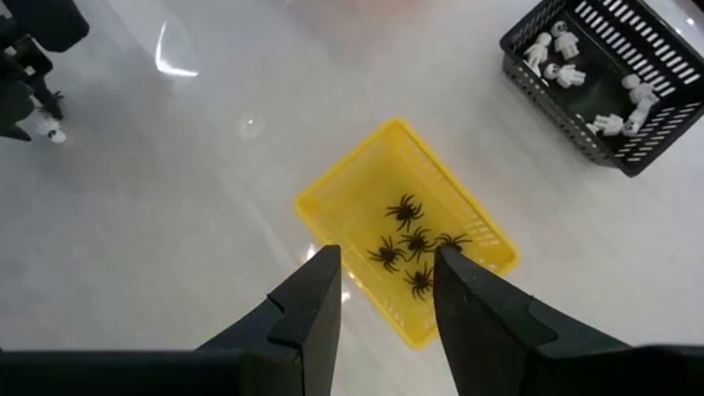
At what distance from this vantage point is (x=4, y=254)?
39.0cm

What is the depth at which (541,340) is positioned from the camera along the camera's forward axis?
0.061 meters

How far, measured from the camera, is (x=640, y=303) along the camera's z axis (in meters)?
0.358

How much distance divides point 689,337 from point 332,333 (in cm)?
42.0

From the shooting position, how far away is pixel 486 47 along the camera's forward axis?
1.265ft

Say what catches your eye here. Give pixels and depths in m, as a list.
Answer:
- black basket [656,98]: 0.361 m
- yellow basket [335,191]: 0.364 m

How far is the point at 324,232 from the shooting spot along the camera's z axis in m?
0.341

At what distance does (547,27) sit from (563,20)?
17 mm

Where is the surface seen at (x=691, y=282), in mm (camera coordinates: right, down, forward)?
(308, 77, 358)

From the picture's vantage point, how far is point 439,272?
0.098m

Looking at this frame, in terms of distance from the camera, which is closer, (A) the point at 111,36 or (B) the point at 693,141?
(B) the point at 693,141

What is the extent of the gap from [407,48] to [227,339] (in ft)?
1.228

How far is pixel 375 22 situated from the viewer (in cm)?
39.3

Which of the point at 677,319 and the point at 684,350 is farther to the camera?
the point at 677,319

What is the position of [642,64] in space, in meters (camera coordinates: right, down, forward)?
(0.262, -0.120, 0.358)

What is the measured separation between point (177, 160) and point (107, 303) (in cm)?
15.0

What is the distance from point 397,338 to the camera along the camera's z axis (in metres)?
0.364

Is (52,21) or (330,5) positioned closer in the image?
(52,21)
